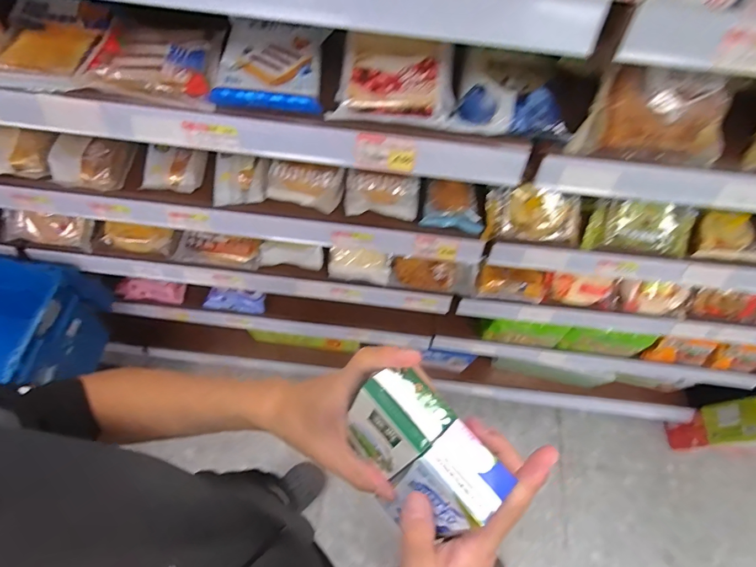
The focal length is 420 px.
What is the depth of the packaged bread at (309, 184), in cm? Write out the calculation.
Opposite edges: (267, 181), (343, 192)
Actual size: about 11.8 cm
Apparent size = sqrt((343 - 267)^2 + (192 - 181)^2) = 77 px
Depth = focal length * actual size / apparent size = 420 * 11.8 / 77 = 64.4 cm
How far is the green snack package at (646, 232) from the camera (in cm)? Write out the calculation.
Opposite edges: (587, 222), (691, 233)
Actual size: about 15.7 cm
Apparent size = sqrt((691 - 587)^2 + (233 - 222)^2) = 105 px
Depth = focal length * actual size / apparent size = 420 * 15.7 / 105 = 62.8 cm
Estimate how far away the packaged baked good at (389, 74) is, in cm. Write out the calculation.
Opposite edges: (335, 97), (454, 97)
Actual size: about 12.8 cm
Apparent size = 454 - 335 = 119 px
Depth = focal length * actual size / apparent size = 420 * 12.8 / 119 = 45.2 cm
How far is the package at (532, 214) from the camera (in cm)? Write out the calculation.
Opposite edges: (485, 208), (581, 217)
Actual size: about 14.7 cm
Apparent size = sqrt((581 - 485)^2 + (217 - 208)^2) = 96 px
Depth = focal length * actual size / apparent size = 420 * 14.7 / 96 = 64.3 cm
